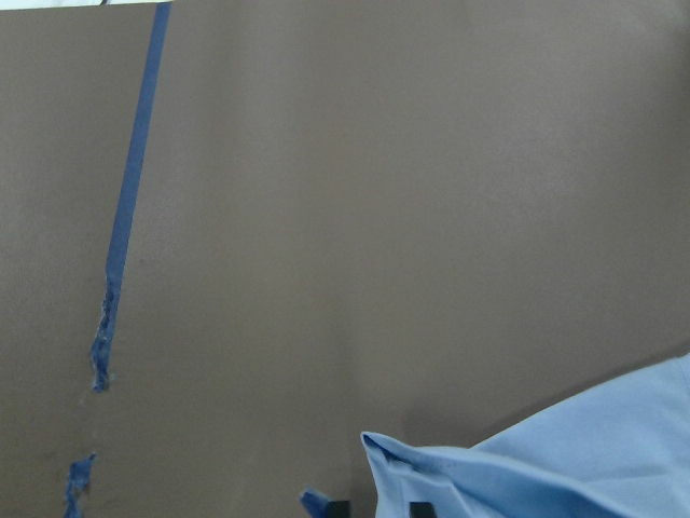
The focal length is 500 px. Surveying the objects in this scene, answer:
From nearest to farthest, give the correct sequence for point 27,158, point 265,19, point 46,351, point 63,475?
point 63,475 < point 46,351 < point 27,158 < point 265,19

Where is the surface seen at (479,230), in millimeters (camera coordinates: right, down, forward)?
(69, -16, 259)

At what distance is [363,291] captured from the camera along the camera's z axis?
0.249m

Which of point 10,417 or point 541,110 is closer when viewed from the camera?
point 10,417

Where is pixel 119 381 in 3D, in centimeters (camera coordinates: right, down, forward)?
(-10.7, 5.7, 23.8)

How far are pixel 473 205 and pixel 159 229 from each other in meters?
0.168

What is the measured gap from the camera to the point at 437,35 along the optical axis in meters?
0.313

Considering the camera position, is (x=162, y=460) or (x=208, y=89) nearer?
(x=162, y=460)

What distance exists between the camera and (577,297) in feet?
0.794

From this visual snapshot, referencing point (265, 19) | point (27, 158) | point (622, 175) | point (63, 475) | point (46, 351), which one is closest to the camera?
point (63, 475)

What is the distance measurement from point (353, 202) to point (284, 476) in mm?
139

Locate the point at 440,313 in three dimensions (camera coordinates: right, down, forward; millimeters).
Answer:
(46, 25, 243)

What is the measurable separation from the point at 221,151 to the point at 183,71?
0.067 meters

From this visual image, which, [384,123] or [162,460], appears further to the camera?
[384,123]

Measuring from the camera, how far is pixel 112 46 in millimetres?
323

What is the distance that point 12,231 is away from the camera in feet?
0.897

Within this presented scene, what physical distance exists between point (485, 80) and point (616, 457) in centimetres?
21.1

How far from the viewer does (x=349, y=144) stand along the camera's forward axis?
285mm

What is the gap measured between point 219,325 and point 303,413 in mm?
60

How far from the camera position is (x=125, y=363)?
0.791 feet

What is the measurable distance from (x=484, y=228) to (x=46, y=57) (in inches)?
11.63

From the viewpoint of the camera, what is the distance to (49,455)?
0.226 m

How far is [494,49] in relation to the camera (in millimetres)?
307
